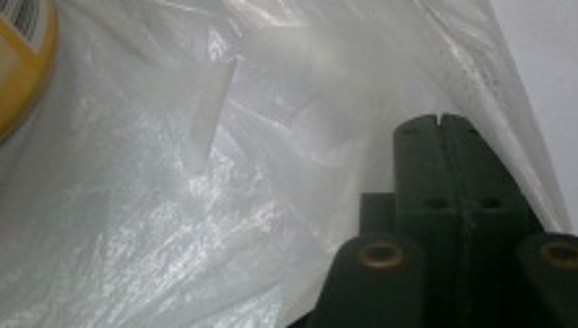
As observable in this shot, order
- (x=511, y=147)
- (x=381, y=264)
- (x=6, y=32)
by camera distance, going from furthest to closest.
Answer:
(x=6, y=32), (x=511, y=147), (x=381, y=264)

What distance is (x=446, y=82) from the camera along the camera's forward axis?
10.4cm

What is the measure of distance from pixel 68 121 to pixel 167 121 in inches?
0.84

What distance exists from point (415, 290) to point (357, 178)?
0.117 feet

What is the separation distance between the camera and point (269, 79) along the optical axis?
0.11m

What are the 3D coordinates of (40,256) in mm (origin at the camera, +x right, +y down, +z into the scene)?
(-47, 18, 120)

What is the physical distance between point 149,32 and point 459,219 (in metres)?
0.09

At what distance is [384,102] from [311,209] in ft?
0.08

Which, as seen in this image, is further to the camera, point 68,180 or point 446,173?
point 68,180

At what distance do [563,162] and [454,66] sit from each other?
33 millimetres

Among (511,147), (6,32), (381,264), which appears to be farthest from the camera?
(6,32)

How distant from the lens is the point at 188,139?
0.12 metres

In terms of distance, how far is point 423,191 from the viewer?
0.08m

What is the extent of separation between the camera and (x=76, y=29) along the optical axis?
13.9 centimetres

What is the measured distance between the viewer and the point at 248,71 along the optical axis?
0.11 meters

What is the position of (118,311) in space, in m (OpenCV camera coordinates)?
(-0.031, 0.027, 0.114)

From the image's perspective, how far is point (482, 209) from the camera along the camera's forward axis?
7.4cm

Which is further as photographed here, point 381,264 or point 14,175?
point 14,175

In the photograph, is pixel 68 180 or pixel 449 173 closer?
pixel 449 173

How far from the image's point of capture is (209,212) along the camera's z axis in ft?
0.39

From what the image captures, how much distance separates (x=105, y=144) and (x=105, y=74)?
1.7cm

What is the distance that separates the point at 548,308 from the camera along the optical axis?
0.196ft

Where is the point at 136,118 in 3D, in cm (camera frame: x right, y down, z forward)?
(-3.2, -1.0, 12.9)
